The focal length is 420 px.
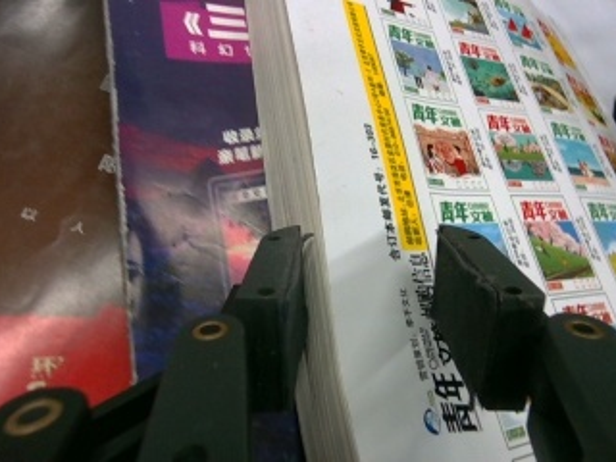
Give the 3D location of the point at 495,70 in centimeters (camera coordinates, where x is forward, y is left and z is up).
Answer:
(16.7, -7.8, 6.6)

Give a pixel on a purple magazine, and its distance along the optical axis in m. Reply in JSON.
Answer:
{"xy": [189, 174], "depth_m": 0.120}

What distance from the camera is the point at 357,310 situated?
0.295 ft

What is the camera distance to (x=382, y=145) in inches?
4.40

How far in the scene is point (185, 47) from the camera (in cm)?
13.6

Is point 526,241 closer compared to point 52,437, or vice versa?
point 52,437

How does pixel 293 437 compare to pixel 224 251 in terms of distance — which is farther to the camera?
pixel 224 251

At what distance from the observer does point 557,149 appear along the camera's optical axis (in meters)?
0.164

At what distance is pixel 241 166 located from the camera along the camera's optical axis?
126 mm

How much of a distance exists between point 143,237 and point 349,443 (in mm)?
70

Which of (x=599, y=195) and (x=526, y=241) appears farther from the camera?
(x=599, y=195)

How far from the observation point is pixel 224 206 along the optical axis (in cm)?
12.0

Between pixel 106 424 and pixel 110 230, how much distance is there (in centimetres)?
7.5

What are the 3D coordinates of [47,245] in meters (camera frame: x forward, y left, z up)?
(0.118, 0.071, -0.004)

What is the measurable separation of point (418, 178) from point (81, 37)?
124mm

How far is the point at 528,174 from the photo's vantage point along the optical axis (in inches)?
5.78

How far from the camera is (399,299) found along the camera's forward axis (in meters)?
0.093

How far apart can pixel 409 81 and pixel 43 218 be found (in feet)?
0.385
